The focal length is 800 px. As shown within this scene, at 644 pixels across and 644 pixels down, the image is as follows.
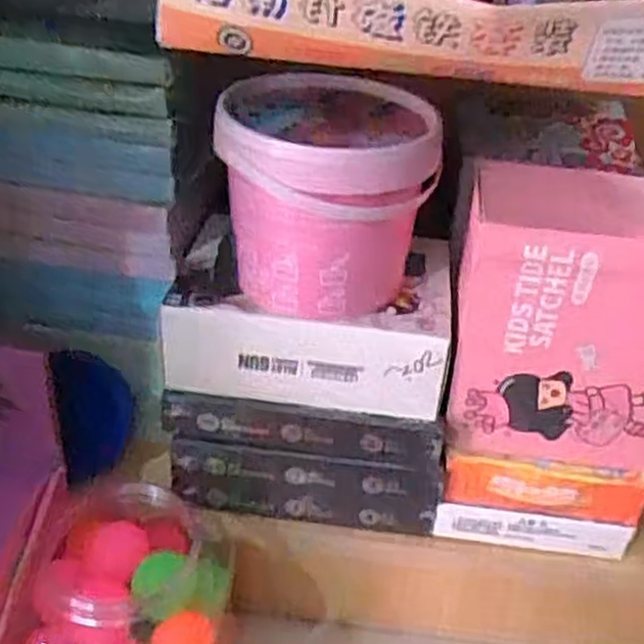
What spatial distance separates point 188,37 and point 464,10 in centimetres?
12.5

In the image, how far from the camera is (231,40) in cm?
34.9

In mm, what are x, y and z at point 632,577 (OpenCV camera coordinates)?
(228, 187, 583)

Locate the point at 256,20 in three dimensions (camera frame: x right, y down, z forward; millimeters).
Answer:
(-28, -128, 335)

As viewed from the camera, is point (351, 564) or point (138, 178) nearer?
point (138, 178)

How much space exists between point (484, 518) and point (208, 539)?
0.655 ft

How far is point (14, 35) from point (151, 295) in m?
0.190

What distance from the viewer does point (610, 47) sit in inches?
12.80

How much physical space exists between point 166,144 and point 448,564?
35.8cm

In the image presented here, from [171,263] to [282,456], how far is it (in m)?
0.151

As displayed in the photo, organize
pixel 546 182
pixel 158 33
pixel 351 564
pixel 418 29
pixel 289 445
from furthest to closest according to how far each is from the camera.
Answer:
pixel 351 564 > pixel 289 445 > pixel 546 182 > pixel 158 33 > pixel 418 29

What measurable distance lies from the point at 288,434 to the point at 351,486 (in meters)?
0.061

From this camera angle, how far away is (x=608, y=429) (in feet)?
1.715

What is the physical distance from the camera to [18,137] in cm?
50.4

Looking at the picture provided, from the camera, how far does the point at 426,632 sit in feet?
2.086

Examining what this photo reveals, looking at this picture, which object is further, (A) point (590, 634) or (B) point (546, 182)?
(A) point (590, 634)

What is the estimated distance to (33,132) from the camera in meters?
0.502

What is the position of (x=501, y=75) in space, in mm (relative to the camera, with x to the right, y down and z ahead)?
(79, -109, 345)

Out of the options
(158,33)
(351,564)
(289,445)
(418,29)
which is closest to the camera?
(418,29)

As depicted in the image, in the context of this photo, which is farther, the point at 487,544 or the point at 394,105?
the point at 487,544

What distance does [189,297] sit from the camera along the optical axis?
50.5 cm

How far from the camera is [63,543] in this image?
0.541 meters

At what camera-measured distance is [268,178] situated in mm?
431
